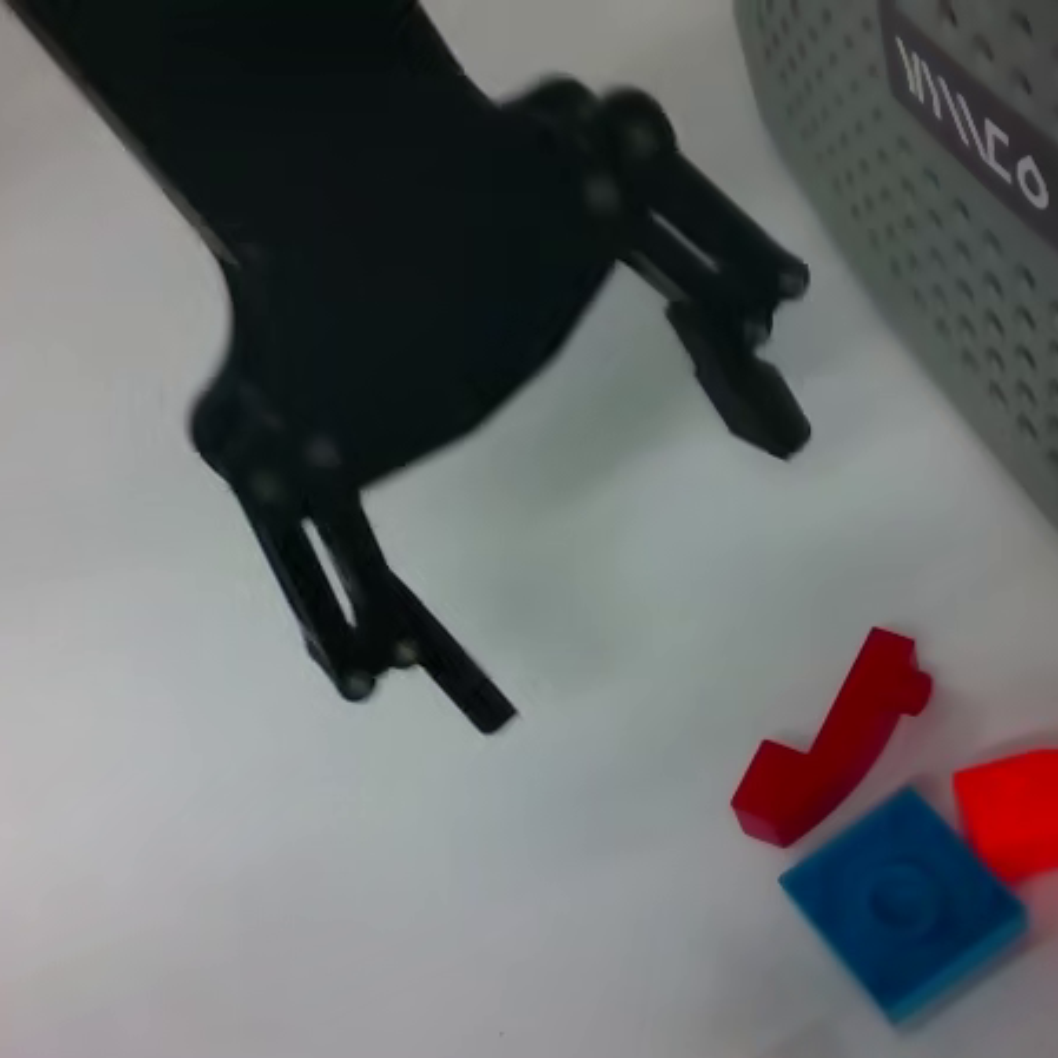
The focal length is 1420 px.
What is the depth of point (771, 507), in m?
0.331
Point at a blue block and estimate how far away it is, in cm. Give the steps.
Location: (896, 894)
Edges: (839, 957), (969, 852)
Apparent size = √((969 − 839)² + (957 − 852)²) = 167 px
Actual size ≈ 3.1 cm
Depth = focal length × actual size / apparent size = 1420 × 3.1 / 167 = 26.4 cm
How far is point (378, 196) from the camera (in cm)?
20.5
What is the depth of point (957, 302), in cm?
28.0
